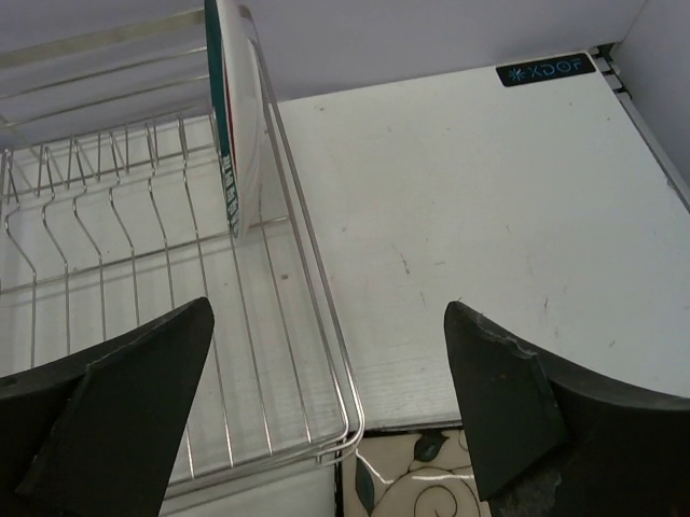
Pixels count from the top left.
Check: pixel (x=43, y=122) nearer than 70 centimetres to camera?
Yes.
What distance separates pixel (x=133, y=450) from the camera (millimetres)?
95 millimetres or so.
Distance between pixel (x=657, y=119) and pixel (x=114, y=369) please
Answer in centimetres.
I get 58.3 centimetres.
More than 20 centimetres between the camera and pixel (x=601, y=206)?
Yes.
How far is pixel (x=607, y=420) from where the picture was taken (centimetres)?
The camera is 6.1 centimetres from pixel (x=607, y=420).
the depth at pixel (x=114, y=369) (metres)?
It's roughly 0.087 metres from the lens.
